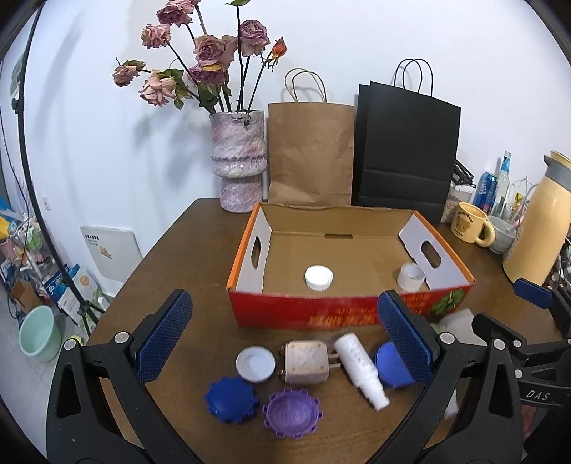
camera-nearest of the white cap near (371, 387) and the vase: The white cap.
farther item, the white lid near (318, 276) vs the brown bag: The brown bag.
the vase width (real): 123 mm.
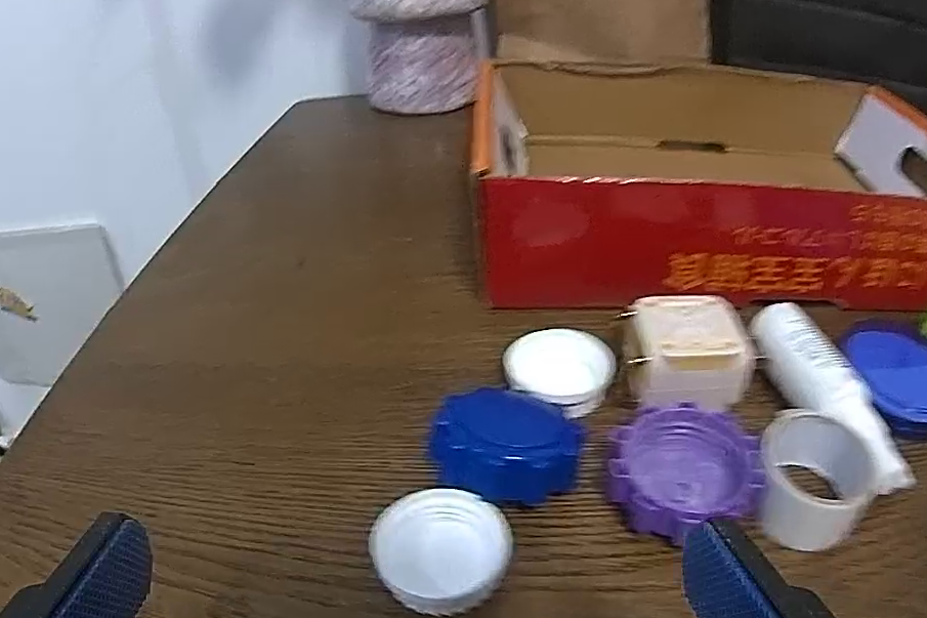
camera-nearest of the white lid near (438, 545) and the red cardboard box: The white lid.
the blue cap near (496, 444) width (real): 50 mm.
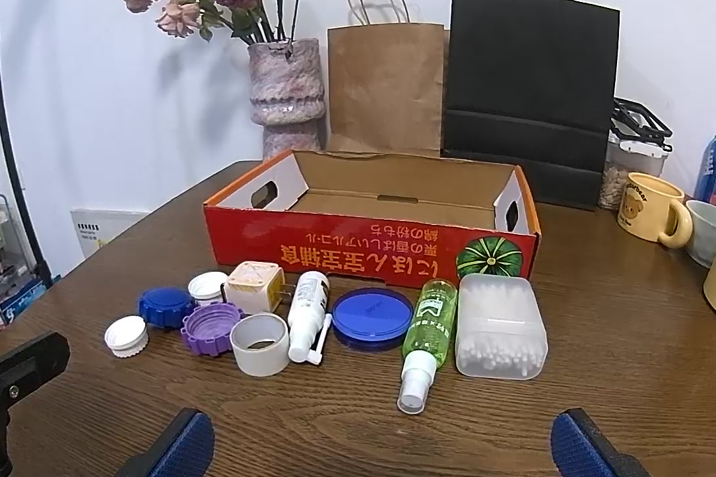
camera-nearest of the red cardboard box and the mug near (651, 202): The red cardboard box.
the green bottle width (real): 32 mm.
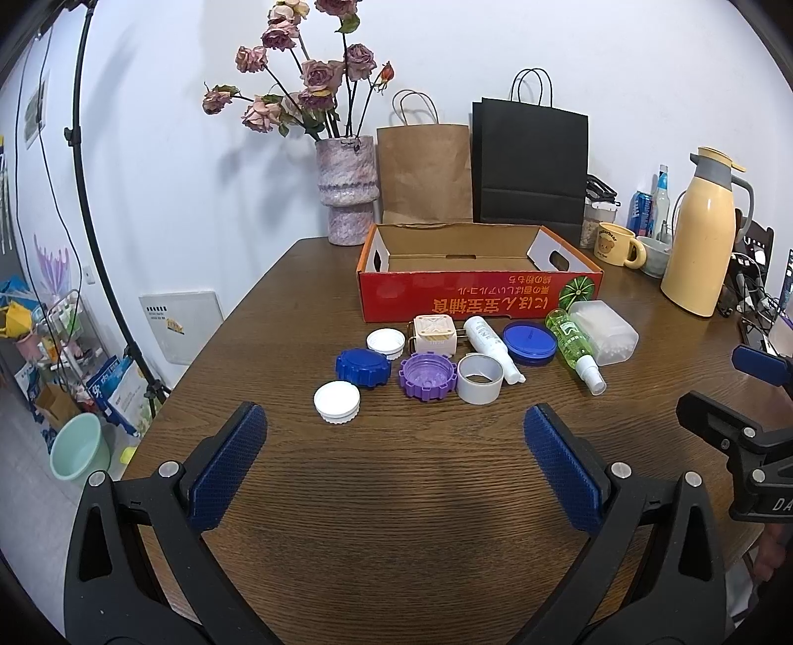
camera-nearest of the red cardboard box near (427, 283) and the purple lid near (427, 377): The purple lid.
the dark blue lid near (367, 368) width (real): 51 mm.
